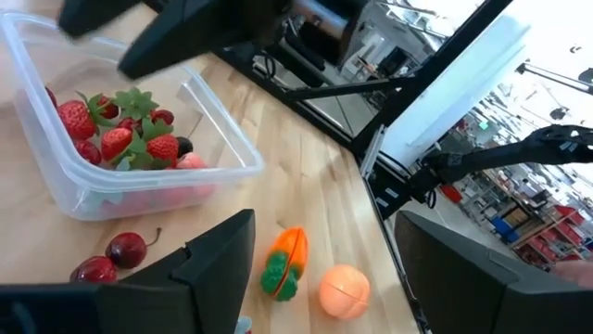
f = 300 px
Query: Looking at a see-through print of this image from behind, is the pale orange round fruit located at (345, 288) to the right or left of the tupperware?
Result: left
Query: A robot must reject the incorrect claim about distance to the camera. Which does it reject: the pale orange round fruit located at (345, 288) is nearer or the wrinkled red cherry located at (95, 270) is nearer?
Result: the pale orange round fruit is nearer
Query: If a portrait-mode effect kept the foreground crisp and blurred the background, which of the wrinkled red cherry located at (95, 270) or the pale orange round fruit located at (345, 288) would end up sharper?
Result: the wrinkled red cherry
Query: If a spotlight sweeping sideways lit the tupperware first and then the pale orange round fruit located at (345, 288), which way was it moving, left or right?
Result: right
